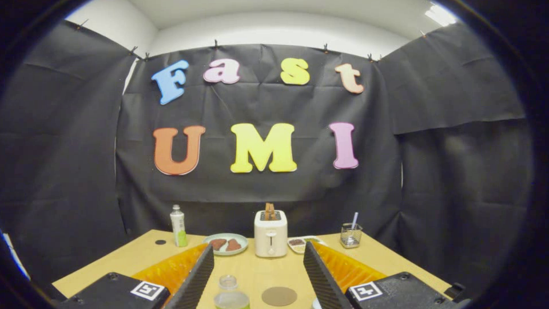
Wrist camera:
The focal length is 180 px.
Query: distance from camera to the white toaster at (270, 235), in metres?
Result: 0.587m, roughly.
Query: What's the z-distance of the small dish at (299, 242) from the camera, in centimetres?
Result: Approximately 71.0cm.
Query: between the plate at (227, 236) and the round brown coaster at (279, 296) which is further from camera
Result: The plate is further away.
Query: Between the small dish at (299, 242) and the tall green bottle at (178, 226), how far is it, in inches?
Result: It comes to 20.9in.
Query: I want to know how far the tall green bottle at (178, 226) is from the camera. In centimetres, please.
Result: It's roughly 64.3cm from the lens.
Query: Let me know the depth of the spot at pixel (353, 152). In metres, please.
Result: 0.988m or so.
